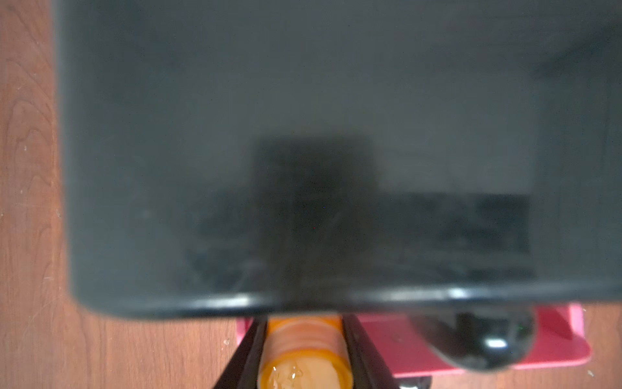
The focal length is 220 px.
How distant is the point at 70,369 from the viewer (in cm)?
23.0

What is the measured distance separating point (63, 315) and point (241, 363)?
0.973 ft

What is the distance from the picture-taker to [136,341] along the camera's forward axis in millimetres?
227

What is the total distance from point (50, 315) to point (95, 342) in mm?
56

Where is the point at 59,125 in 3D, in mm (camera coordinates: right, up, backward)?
(-253, 71, -222)

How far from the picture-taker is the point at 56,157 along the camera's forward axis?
0.229 m

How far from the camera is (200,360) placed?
0.735 feet

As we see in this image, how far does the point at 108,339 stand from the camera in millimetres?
228

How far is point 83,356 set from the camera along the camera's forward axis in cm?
22.9

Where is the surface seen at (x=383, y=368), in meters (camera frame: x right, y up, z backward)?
(0.022, -0.046, -0.063)

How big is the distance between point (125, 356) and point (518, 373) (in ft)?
1.299

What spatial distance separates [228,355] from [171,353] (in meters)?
0.060

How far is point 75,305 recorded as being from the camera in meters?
0.227

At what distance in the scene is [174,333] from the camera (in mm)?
225

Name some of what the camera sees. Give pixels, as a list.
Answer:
- orange paint can (304,368)
- black drawer chest (302,151)
